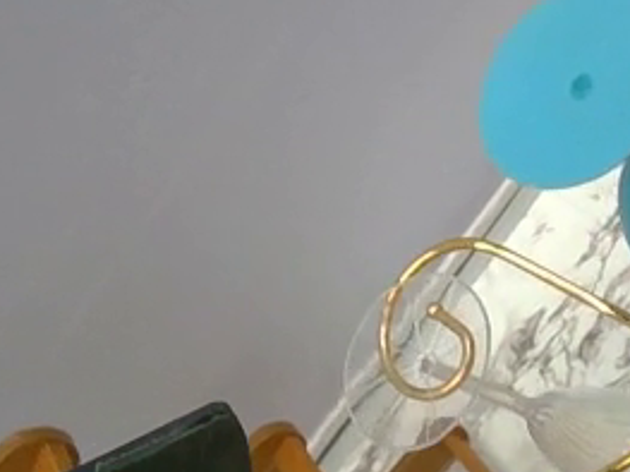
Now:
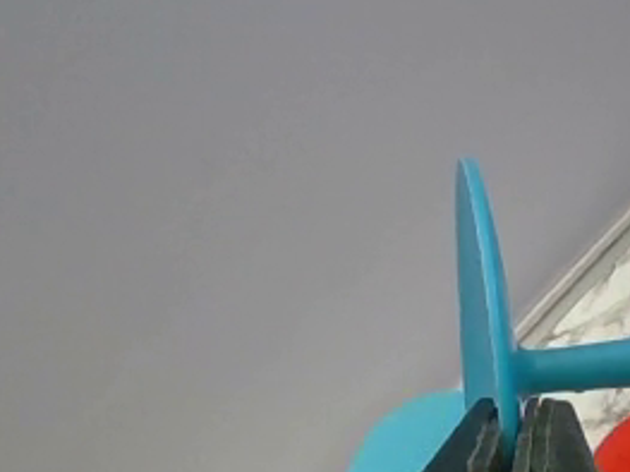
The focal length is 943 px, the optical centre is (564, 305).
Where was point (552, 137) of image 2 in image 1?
out of view
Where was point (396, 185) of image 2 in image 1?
out of view
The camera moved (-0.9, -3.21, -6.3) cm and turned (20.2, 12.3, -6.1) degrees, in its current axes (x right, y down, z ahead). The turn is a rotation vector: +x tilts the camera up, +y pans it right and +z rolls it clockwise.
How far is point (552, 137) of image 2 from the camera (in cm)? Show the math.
Match in image 1: out of view, so can't triangulate
Estimated depth ≈ 83.2 cm
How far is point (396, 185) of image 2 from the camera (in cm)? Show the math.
Match in image 1: out of view, so can't triangulate
Estimated depth ≈ 72.6 cm
